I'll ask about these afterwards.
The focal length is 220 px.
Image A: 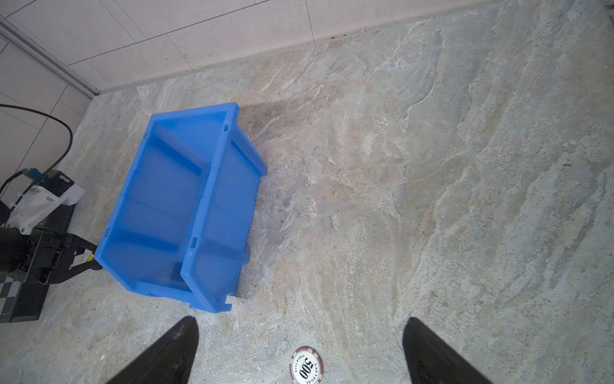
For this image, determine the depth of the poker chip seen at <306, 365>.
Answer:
Around 25.3 cm.
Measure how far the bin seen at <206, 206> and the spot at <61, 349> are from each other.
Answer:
Around 41.4 cm.
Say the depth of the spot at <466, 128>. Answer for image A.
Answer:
Around 29.1 cm.
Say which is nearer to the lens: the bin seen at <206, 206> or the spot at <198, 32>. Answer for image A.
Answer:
The bin seen at <206, 206>.
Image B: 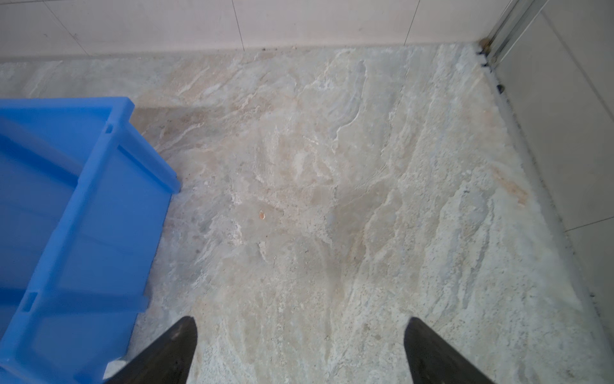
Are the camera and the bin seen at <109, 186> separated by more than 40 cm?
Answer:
No.
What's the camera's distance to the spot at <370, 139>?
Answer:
Around 31.0 cm.
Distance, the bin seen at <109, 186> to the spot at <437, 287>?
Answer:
Around 34.1 cm.
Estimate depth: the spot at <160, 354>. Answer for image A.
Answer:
Around 7.0 cm.
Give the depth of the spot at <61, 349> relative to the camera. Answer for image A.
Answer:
Around 37.3 cm.
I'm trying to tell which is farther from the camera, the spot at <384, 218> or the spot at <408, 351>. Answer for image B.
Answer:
The spot at <384, 218>.
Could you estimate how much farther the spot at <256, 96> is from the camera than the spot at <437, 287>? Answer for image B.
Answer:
Around 12.9 cm.
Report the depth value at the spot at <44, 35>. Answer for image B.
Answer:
Around 41.3 cm.
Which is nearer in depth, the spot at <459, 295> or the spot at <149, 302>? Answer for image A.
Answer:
The spot at <459, 295>.
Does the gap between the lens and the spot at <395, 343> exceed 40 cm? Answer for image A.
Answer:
No.
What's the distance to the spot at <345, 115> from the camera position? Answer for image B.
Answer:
Around 33.0 cm.
